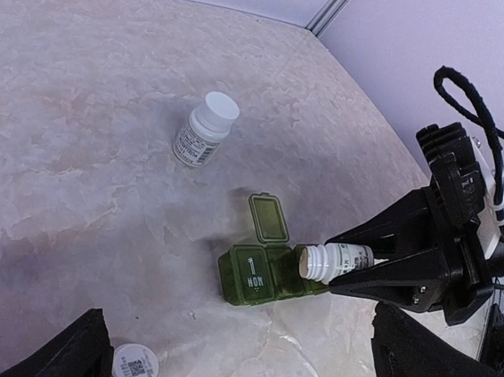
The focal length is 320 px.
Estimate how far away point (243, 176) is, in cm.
28.2
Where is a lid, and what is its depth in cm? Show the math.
Pixel: (270, 225)
Endpoints: (263, 192), (274, 242)
Apparent size = sqrt((274 - 263)**2 + (242 - 192)**2) = 51 px
Physical size ~ 4.0 cm
Depth = focal length * physical size / apparent size = 320 * 4.0 / 51 = 25.1 cm
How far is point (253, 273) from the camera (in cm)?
19.7
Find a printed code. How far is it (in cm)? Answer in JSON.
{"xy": [135, 366], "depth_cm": 14.0}
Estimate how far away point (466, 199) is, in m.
0.125
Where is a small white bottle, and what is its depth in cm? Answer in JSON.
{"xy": [211, 120], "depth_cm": 22.2}
